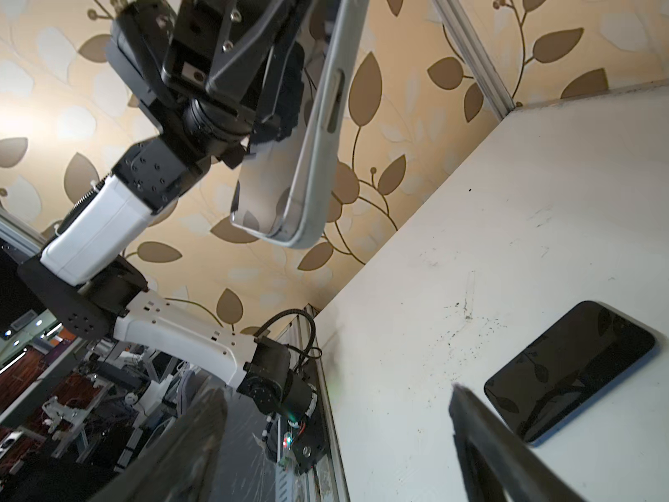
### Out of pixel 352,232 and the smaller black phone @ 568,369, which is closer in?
The smaller black phone @ 568,369.

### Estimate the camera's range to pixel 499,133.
Approximately 660 mm.

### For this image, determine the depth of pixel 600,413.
Approximately 245 mm.

